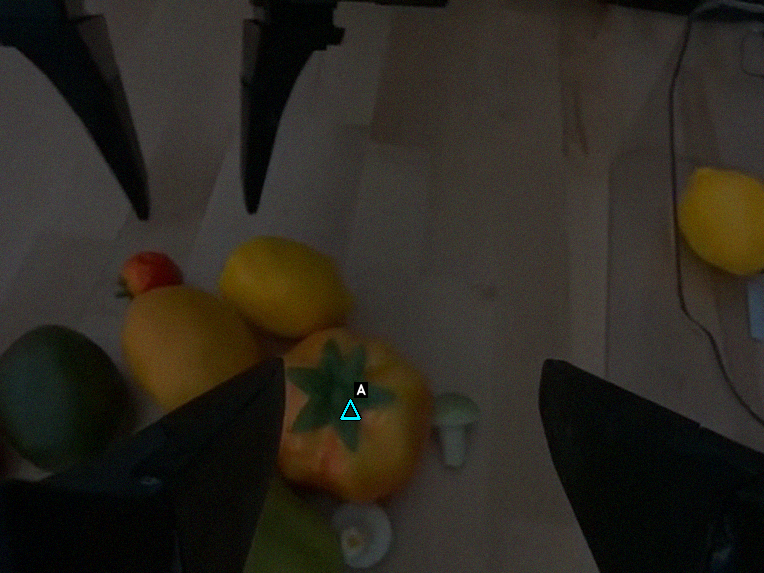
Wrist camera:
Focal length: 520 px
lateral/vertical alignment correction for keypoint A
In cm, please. left: 1.9 cm, then down: 6.6 cm
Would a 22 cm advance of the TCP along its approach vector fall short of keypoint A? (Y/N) N
